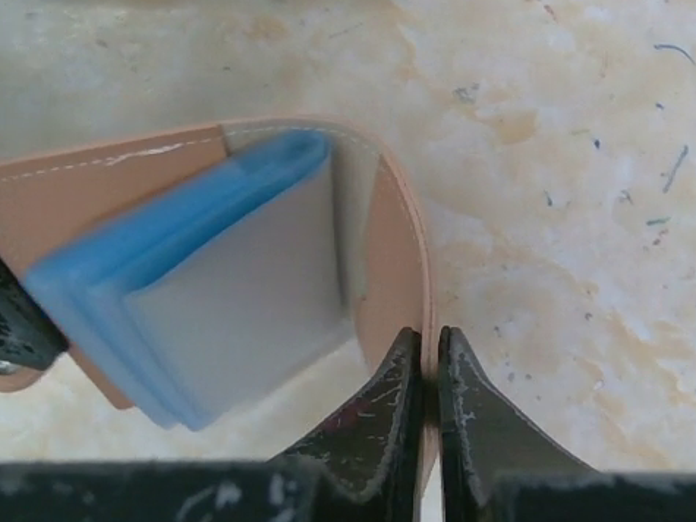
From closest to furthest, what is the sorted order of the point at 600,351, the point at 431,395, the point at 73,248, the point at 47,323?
the point at 431,395 → the point at 73,248 → the point at 47,323 → the point at 600,351

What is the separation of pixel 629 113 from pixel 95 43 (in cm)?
22.6

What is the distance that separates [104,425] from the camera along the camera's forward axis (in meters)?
0.27

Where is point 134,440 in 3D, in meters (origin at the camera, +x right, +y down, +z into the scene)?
(-0.082, 0.070, 0.265)

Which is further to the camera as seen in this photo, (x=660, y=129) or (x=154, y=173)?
(x=660, y=129)

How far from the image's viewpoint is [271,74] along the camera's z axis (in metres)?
0.27

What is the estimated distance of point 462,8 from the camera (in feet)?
0.88

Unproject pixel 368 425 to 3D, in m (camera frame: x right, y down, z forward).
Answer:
(0.003, 0.023, 0.089)

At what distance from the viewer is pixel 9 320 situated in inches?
6.95

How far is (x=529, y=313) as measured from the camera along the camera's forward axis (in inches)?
10.46

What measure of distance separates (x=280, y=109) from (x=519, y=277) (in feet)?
0.40

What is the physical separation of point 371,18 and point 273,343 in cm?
15.1

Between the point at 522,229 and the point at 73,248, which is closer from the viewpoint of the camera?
the point at 73,248

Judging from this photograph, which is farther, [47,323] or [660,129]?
[660,129]

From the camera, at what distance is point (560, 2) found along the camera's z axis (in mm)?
269

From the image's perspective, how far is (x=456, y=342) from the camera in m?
0.13

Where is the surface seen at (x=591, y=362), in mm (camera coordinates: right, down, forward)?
(106, 45, 265)

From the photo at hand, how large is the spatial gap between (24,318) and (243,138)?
7.5 centimetres

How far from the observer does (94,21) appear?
0.27 meters

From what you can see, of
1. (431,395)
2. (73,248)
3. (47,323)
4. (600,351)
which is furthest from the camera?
(600,351)

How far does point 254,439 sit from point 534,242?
0.464 feet

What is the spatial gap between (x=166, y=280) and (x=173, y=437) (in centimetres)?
13.6

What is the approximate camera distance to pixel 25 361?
0.616ft
